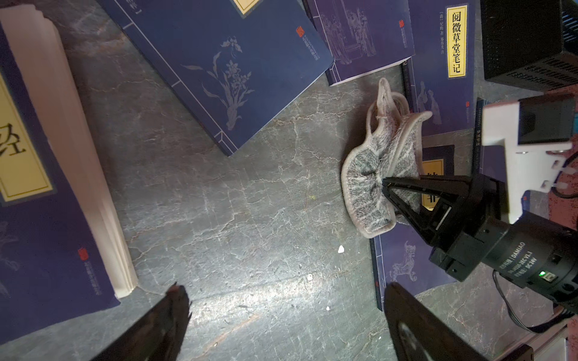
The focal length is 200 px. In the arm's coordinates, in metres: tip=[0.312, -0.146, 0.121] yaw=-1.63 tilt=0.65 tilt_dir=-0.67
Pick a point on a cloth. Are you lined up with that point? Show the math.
Cloth: at (369, 187)
Where the gripper would land if lowered vertically: (241, 240)
Offset right in the image ~ 0.148 m
Offset up in the image ~ 0.048 m
Image right, in the arm's axes = (cos(yaw), sin(yaw)) = (cos(-1.63), sin(-1.63)) = (-0.059, -0.998)
Image up, in the arm's axes = (-sin(yaw), cos(yaw)) = (0.998, -0.059)
Move = offset right * image right + offset up * image up = 0.148 * (-0.059, -0.998) + 0.048 * (0.998, -0.059) = (0.039, -0.151) m
Target = tip + move = (0.312, -0.146) + (0.039, -0.151) = (0.351, -0.297) m
Length of the move = sqrt(0.039**2 + (-0.151)**2) = 0.156 m
Lined up (within 0.02 m)? 0.156 >= 0.02, so no
